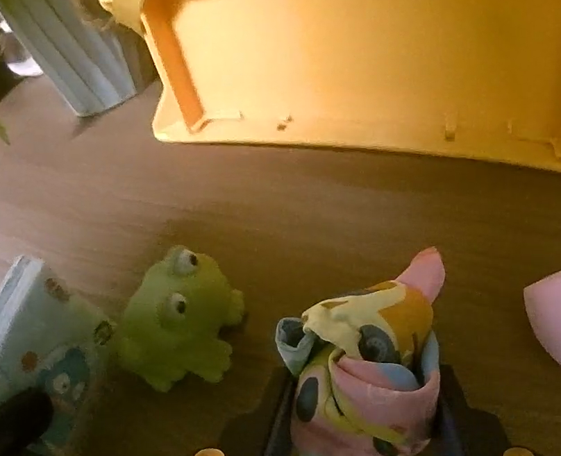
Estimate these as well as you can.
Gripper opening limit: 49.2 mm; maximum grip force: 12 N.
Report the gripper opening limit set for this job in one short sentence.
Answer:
The gripper opening limit is 49.2 mm.
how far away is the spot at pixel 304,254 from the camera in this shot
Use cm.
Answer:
19.3 cm
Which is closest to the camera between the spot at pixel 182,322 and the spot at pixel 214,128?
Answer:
the spot at pixel 182,322
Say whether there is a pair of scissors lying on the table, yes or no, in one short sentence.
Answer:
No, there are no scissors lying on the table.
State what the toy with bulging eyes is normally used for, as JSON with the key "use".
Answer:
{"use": "playing"}
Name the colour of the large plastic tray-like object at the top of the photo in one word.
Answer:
Yellow
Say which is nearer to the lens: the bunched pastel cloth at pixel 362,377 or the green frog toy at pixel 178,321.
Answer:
the bunched pastel cloth
